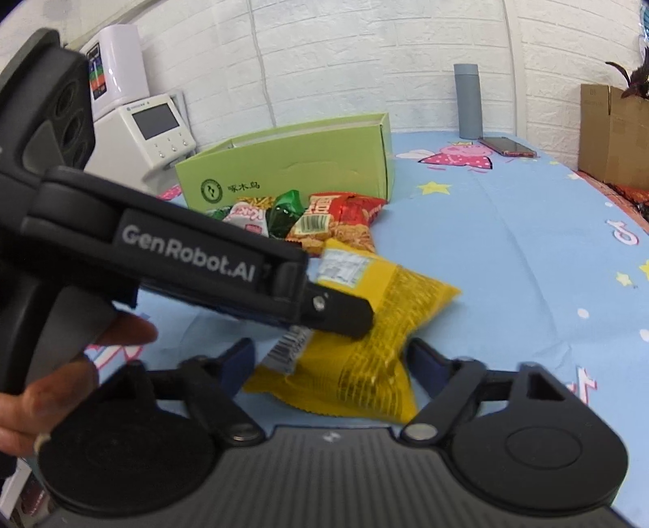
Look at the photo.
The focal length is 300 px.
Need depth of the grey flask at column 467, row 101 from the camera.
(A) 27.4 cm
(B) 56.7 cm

B

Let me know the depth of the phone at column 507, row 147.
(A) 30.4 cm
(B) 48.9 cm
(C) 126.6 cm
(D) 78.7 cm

B

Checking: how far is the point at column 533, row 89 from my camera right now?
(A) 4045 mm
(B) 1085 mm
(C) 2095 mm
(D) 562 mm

D

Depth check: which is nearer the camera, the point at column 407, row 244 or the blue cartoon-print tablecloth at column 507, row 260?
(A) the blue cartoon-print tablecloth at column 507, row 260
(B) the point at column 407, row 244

A

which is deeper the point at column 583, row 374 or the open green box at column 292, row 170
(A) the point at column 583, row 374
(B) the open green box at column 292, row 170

B

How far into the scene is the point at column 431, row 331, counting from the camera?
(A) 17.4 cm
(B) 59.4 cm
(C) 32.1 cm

A

